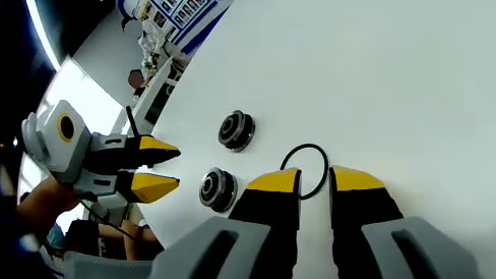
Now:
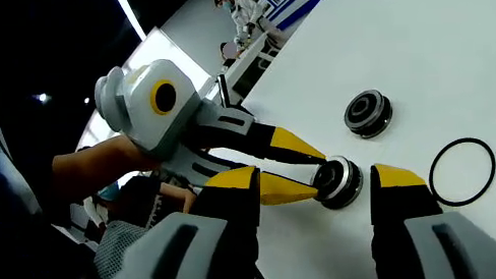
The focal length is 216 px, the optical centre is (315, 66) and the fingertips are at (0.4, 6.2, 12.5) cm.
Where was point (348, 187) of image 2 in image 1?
[224, 192]
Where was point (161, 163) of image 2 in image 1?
[73, 186]
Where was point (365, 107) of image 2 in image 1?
[230, 125]
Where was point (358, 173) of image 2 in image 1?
[231, 180]
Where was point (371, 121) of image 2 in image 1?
[235, 137]
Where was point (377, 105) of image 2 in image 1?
[239, 122]
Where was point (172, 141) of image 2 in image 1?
[77, 165]
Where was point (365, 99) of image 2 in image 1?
[231, 118]
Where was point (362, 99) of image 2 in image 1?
[229, 119]
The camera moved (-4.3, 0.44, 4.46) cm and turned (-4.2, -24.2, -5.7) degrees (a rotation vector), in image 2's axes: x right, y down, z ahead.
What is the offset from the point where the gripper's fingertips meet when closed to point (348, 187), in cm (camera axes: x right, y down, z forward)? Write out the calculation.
In image 1: (224, 192)
Lens distortion: too large to triangulate
Estimated depth ≈ 13.8 cm
Right of the camera ≈ 2.4 cm
Down from the camera ≈ 8.8 cm
From the fingertips = (right, down, depth) − fingertips = (2.4, 8.8, 13.8) − (0.4, 6.2, 12.5) = (2.0, 2.6, 1.3) cm
Between the fingers? no
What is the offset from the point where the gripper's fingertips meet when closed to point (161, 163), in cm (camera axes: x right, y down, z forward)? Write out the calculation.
In image 1: (73, 186)
Lens distortion: too large to triangulate
Estimated depth ≈ 13.5 cm
Right of the camera ≈ -13.1 cm
Down from the camera ≈ 8.2 cm
From the fingertips = (right, down, depth) − fingertips = (-13.1, 8.2, 13.5) − (0.4, 6.2, 12.5) = (-13.5, 2.0, 1.0) cm
Between the fingers? no
